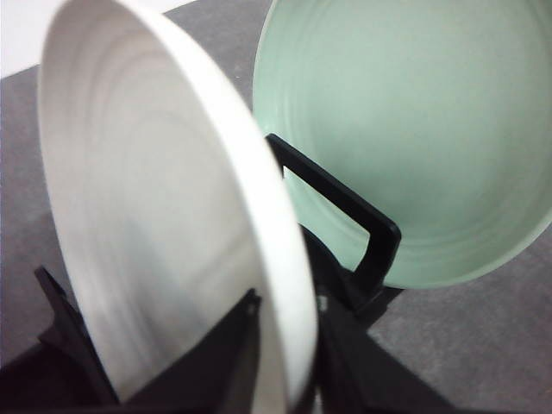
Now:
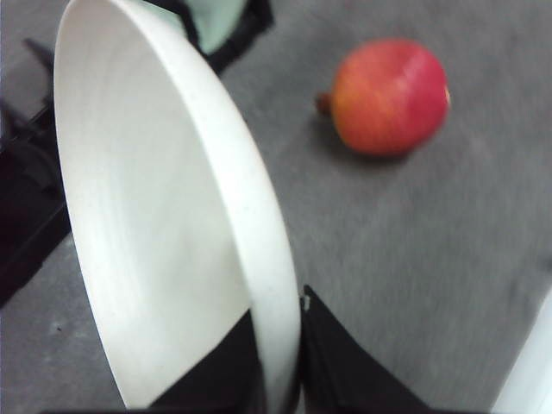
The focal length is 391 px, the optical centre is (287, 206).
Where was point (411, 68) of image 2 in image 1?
out of view
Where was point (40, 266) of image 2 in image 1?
out of view
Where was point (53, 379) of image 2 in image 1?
out of view
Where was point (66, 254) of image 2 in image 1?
out of view
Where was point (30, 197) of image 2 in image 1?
out of view
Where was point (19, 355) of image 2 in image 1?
out of view
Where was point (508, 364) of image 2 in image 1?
out of view
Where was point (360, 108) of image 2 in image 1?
out of view
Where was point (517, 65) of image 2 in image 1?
out of view
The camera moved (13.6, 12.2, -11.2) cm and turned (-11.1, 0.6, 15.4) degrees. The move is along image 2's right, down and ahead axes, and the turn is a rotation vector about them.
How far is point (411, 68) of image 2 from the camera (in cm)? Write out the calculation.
Same point in image 1: out of view, so can't triangulate
Estimated depth: about 24.5 cm
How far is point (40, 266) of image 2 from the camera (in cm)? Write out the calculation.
Same point in image 1: out of view, so can't triangulate
Estimated depth: about 31.7 cm
